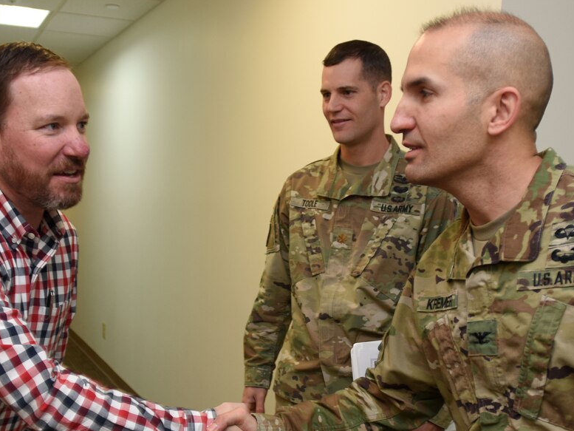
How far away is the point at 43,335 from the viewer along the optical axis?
154 centimetres

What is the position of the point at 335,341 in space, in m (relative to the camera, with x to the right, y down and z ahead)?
(0.15, 0.39, 2.10)

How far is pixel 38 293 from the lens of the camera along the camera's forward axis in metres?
1.50

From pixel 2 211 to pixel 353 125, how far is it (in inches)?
45.3

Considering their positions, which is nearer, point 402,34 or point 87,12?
point 402,34

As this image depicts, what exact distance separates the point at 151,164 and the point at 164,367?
4.76 feet

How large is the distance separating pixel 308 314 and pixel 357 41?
0.89m

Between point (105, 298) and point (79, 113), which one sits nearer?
point (79, 113)

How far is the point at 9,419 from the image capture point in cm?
146

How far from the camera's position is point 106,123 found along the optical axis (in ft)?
20.2

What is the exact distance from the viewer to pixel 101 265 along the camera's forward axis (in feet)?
20.5

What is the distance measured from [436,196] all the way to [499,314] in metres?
0.90

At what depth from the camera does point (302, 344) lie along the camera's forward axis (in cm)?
220

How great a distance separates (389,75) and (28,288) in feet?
4.39

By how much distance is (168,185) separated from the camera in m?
4.59

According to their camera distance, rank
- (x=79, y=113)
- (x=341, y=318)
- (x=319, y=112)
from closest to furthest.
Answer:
(x=79, y=113) → (x=341, y=318) → (x=319, y=112)

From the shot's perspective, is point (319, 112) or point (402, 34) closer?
point (402, 34)

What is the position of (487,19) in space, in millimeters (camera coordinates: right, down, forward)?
(378, -371, 1321)

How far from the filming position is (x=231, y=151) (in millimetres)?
3672

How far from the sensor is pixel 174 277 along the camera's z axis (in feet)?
14.6

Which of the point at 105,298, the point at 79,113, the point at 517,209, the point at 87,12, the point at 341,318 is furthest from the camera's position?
the point at 105,298

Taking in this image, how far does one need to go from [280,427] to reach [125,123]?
4353 mm

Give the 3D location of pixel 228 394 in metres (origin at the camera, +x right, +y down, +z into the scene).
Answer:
(-0.31, 0.96, 3.60)
